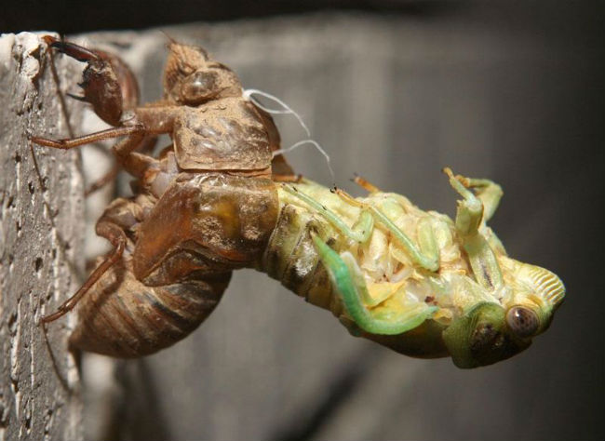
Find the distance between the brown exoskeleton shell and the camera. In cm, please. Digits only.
9.1
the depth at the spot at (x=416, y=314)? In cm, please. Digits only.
8.7
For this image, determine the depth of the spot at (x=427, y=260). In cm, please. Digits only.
9.0
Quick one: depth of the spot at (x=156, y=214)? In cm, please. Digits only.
9.2
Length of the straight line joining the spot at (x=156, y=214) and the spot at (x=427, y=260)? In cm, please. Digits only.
2.6
